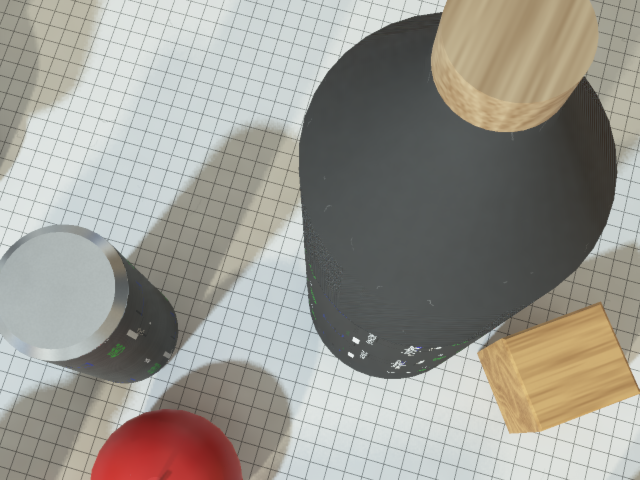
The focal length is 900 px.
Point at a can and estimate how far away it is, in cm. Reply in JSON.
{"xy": [84, 306], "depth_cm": 33.7}
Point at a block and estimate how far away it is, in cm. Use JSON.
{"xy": [558, 371], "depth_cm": 39.8}
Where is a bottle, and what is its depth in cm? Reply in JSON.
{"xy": [451, 178], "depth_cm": 20.1}
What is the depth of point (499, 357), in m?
0.42
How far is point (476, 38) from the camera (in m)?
0.17
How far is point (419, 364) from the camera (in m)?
0.38
